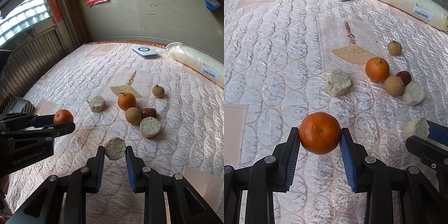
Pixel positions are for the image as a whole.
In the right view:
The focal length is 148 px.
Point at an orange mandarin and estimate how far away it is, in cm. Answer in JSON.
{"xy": [320, 133], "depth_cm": 10.5}
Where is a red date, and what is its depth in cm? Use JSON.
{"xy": [404, 77], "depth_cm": 18.0}
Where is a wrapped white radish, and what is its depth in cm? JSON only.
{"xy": [414, 6], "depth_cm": 25.4}
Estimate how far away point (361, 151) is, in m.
0.09
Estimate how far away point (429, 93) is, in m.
0.19
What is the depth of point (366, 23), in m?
0.25
